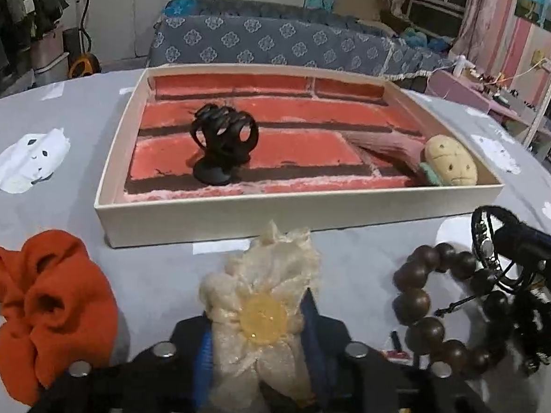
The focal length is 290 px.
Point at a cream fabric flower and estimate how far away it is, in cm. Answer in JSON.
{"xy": [251, 302], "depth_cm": 10.0}
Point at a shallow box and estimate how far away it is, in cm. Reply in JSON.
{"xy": [352, 102], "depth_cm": 34.6}
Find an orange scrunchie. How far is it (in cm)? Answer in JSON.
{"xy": [59, 309], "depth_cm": 8.4}
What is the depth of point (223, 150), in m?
0.194
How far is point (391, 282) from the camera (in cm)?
15.9
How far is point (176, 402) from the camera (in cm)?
6.1
